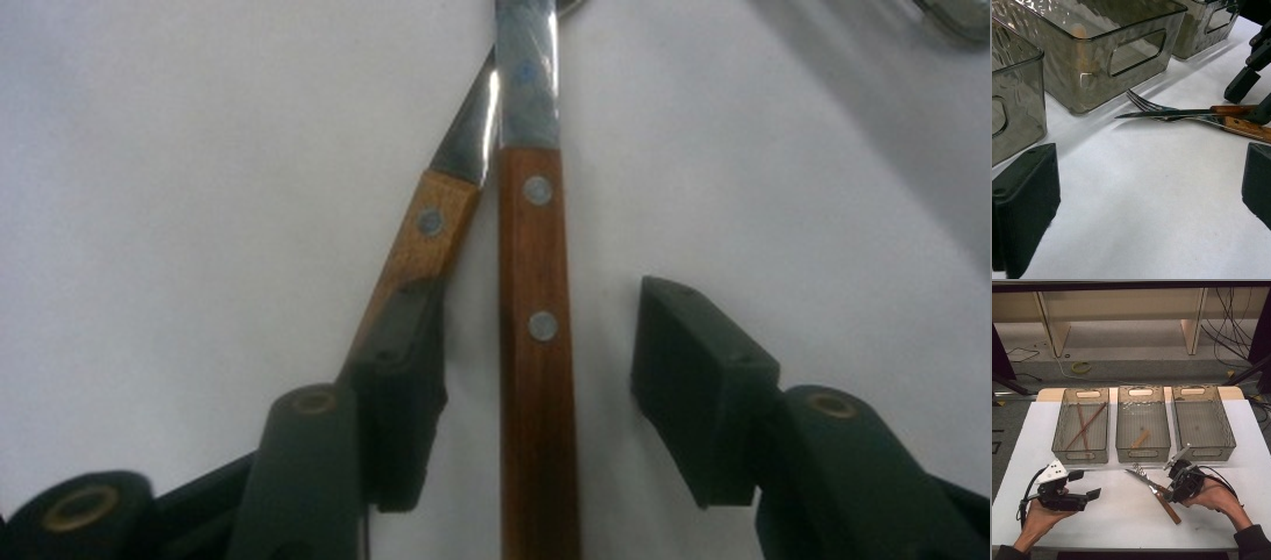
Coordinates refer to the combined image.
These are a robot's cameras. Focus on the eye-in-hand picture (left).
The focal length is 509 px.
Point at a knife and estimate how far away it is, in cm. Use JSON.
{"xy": [531, 304], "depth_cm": 10.1}
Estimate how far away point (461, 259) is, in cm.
11.6
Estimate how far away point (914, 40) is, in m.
0.107
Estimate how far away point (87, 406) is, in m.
0.126
